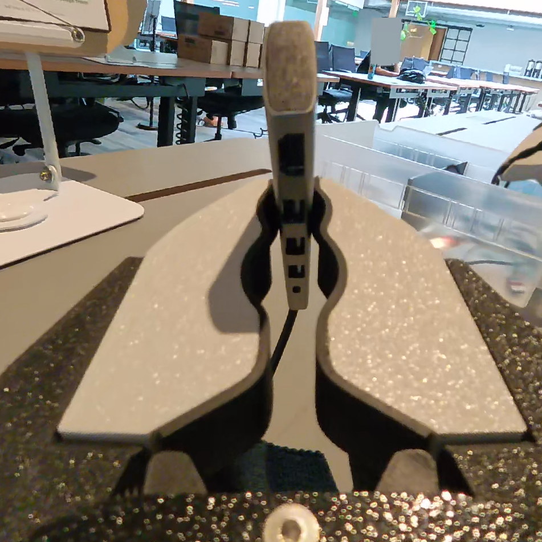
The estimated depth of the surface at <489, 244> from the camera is 0.402 metres.
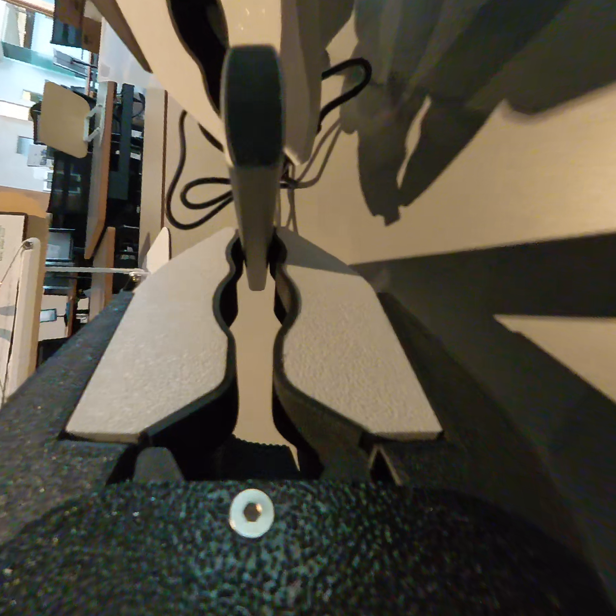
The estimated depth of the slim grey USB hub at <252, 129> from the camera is 0.051 metres.
